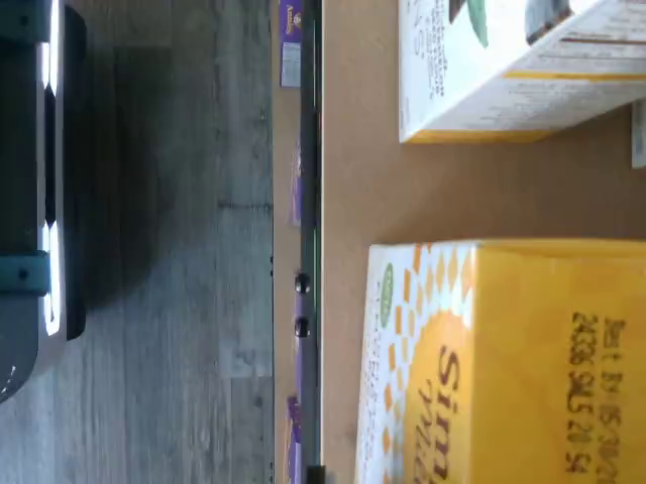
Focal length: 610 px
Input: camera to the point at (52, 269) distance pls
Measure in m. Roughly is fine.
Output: I'd say 0.62 meters.
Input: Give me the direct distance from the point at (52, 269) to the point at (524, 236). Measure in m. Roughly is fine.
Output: The distance is about 0.53 meters.
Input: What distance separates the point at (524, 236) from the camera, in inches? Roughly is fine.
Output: The depth is 9 inches.
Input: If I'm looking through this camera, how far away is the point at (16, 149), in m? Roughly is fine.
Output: 0.59 meters or so.
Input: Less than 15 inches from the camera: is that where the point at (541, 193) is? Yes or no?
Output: yes
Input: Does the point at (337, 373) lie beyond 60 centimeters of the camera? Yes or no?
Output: no
